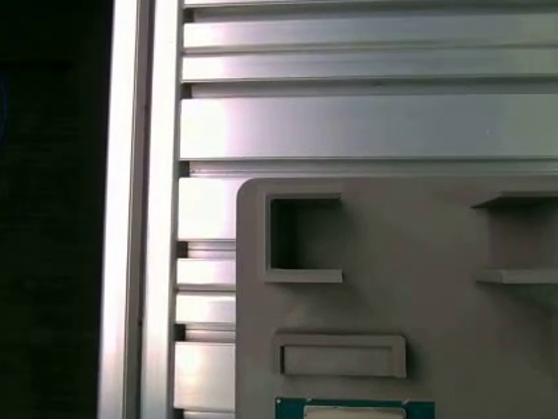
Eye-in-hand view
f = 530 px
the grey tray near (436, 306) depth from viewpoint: 9.3 inches
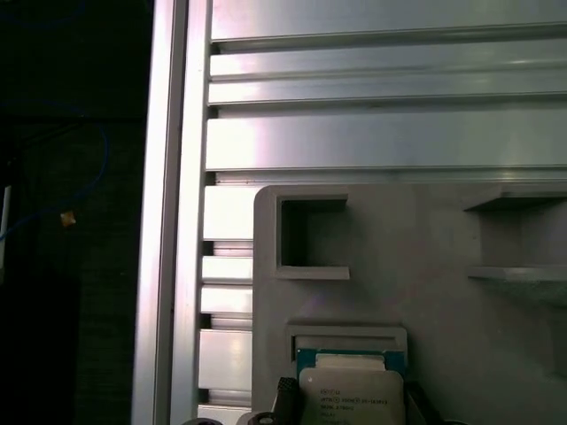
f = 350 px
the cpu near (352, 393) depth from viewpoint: 4.7 inches
